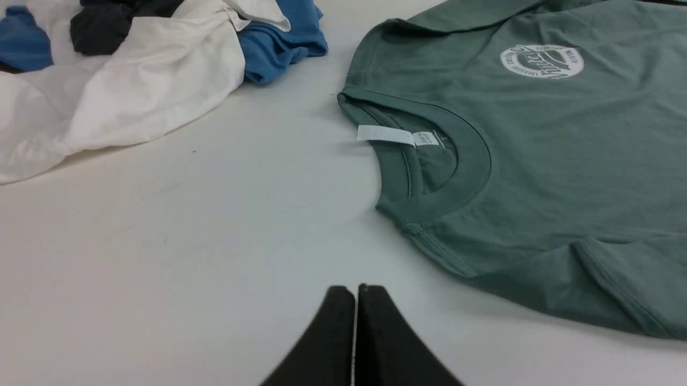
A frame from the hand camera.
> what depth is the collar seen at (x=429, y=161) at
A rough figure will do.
38 centimetres
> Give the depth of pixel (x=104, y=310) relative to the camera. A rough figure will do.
29 centimetres
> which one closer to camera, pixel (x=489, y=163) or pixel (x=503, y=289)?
pixel (x=503, y=289)
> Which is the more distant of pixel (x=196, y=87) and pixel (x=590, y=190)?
pixel (x=196, y=87)
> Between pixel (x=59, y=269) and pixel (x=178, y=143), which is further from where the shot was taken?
pixel (x=178, y=143)
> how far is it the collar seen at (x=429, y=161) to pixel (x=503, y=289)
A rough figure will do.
13 centimetres
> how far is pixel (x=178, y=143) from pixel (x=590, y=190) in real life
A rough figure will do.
33 centimetres
